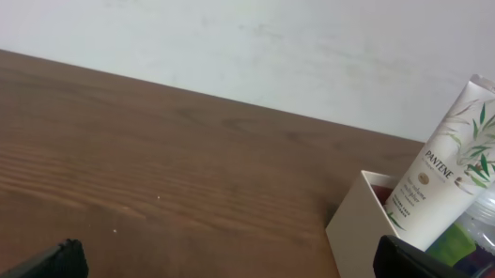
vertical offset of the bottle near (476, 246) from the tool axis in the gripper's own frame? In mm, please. down 116 mm
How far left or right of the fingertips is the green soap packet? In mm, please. right 204 mm
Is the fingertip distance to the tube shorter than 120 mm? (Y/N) N
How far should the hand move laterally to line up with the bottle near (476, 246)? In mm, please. right 214 mm
